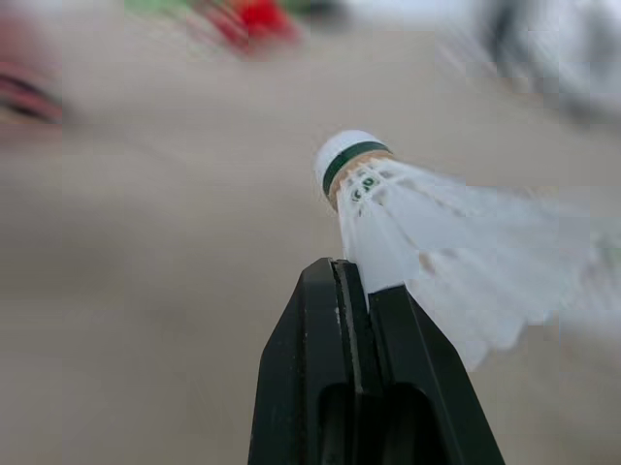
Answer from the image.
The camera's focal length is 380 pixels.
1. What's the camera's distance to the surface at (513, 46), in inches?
~15 inches
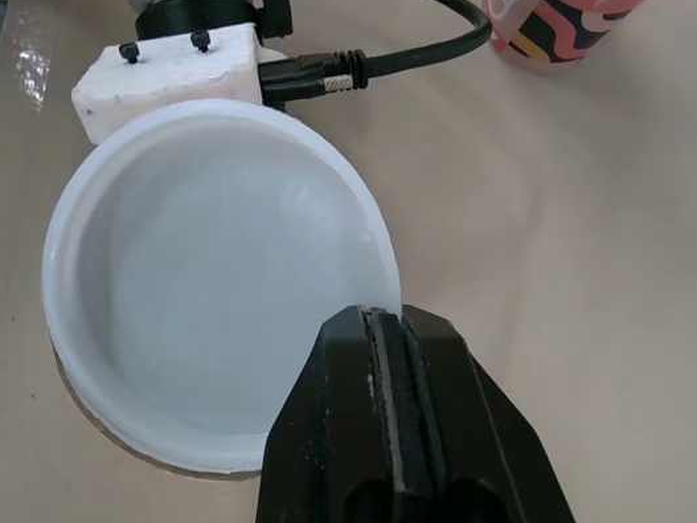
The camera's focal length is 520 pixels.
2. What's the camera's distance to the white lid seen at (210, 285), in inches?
~4 inches
